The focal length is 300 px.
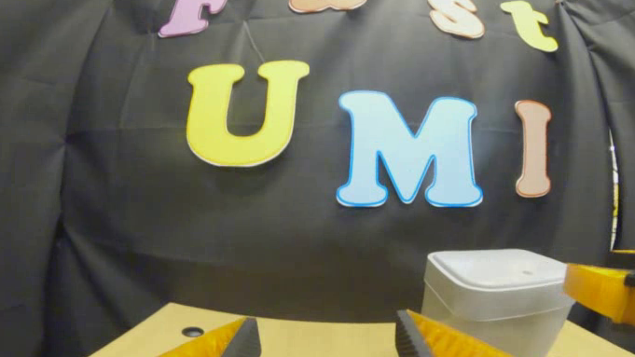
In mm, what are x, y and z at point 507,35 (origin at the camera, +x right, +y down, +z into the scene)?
(662, -578, 777)

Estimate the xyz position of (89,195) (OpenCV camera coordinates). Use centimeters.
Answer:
(-72.1, 5.3, 73.8)

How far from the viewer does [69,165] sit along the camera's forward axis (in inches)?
28.85

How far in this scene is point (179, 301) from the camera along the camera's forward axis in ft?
2.480

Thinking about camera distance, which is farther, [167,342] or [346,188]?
[346,188]

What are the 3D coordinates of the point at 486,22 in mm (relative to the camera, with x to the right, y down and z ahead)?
(577, -619, 777)

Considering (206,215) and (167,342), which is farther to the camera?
(206,215)

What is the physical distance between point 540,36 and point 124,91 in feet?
4.865

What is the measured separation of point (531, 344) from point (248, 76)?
36.31 inches

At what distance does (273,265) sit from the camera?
75.6cm

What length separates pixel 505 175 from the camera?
0.760 metres

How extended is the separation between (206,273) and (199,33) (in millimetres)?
815

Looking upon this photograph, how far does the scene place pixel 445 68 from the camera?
774 mm

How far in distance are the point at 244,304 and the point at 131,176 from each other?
529 millimetres

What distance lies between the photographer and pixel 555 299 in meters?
0.281

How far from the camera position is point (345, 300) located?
2.509 feet

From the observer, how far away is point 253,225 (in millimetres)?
751

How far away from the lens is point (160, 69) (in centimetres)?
75.4

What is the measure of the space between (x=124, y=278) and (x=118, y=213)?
0.775ft

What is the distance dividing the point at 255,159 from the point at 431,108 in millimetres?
498
